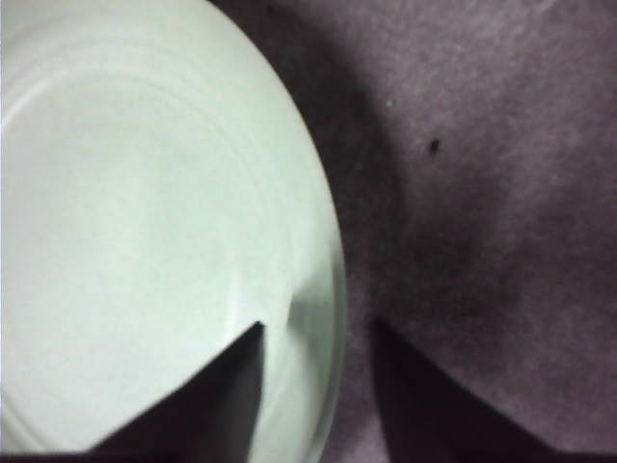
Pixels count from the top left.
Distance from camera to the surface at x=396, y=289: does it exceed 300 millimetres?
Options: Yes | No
No
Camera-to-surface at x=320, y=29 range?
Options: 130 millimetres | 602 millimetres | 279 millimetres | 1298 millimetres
130 millimetres
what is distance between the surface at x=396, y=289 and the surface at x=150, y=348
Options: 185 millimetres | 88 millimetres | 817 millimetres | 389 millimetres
88 millimetres
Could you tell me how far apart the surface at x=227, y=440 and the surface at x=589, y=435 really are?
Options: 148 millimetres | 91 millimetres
91 millimetres
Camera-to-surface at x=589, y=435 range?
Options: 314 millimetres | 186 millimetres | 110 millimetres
110 millimetres
